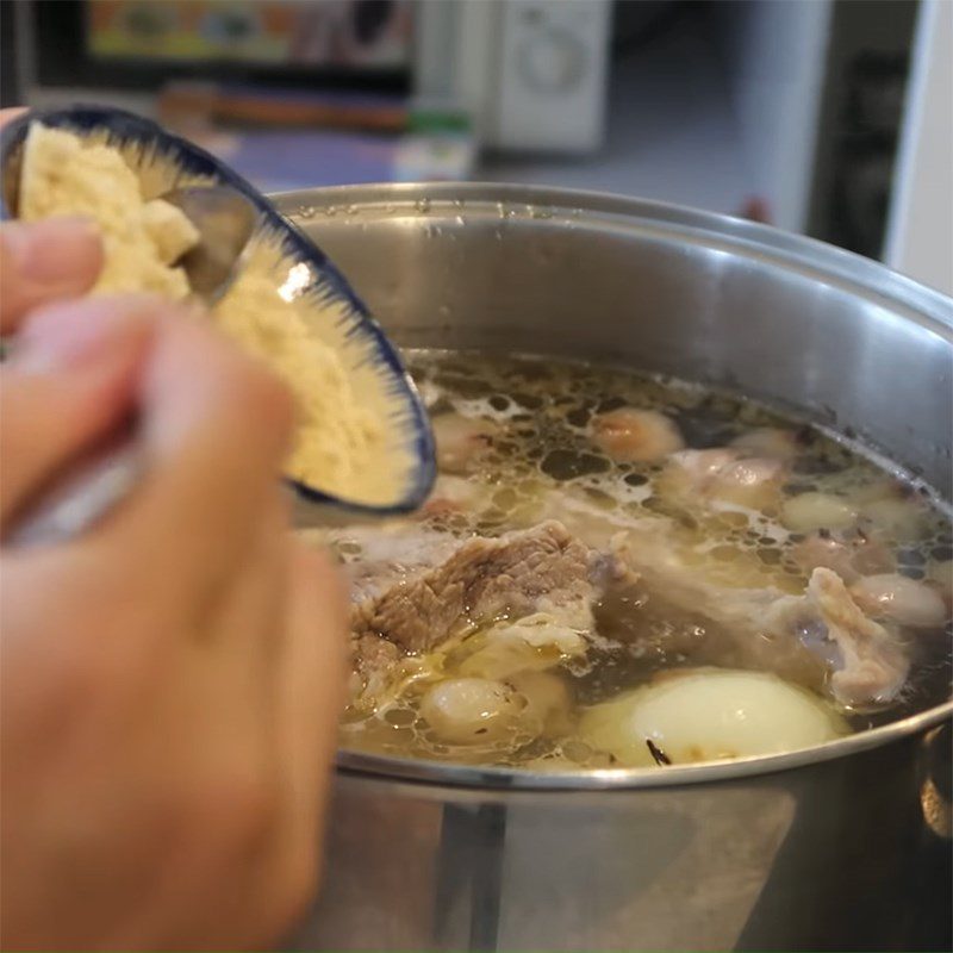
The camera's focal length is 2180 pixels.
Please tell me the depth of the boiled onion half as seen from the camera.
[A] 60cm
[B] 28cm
[A] 60cm
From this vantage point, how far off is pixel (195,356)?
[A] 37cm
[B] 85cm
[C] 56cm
[A] 37cm
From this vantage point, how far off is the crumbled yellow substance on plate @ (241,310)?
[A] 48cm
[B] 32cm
[A] 48cm
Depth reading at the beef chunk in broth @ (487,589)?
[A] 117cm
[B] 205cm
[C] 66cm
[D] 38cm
[C] 66cm
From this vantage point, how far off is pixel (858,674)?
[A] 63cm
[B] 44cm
[A] 63cm
